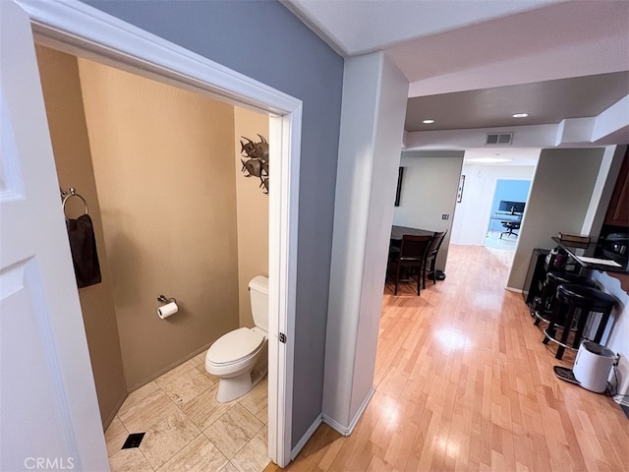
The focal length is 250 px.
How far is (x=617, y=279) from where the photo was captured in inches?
88.7

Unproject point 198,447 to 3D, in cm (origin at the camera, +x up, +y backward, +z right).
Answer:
(-129, -155, -71)

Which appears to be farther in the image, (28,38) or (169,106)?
(169,106)

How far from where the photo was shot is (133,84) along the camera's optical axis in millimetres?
1596

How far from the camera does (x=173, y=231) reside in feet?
6.42

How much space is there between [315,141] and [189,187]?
127 centimetres

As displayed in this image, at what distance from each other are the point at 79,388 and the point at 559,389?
3.16 meters

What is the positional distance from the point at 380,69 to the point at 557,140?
10.7 feet

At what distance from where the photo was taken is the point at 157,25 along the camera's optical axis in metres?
0.61

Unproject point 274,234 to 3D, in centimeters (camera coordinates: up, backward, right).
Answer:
(1, -115, -18)

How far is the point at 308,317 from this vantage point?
1387mm

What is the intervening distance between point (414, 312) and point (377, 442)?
193cm

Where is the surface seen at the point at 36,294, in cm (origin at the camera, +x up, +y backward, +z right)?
(-11, -47, -51)

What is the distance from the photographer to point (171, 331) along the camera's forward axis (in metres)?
2.09

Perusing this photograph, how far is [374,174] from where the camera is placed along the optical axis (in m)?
1.27

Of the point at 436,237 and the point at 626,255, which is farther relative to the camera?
the point at 436,237

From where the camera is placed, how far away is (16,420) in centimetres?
44

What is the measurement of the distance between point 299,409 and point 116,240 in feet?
5.21

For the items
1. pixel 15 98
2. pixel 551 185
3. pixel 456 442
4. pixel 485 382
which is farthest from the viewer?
pixel 551 185

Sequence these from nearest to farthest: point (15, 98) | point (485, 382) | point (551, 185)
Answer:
point (15, 98), point (485, 382), point (551, 185)

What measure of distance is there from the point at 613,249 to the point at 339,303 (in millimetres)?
3329

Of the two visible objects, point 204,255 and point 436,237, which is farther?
point 436,237

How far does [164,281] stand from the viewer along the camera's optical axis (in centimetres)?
197
